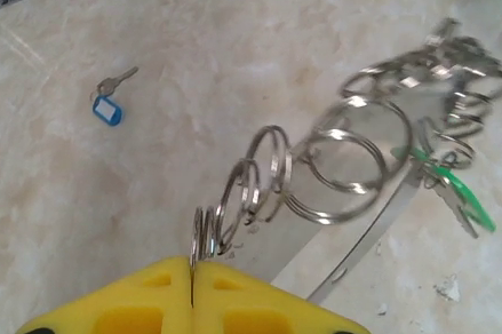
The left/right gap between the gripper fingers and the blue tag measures 9.1 cm left.
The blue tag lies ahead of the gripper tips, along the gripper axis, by 36.7 cm.
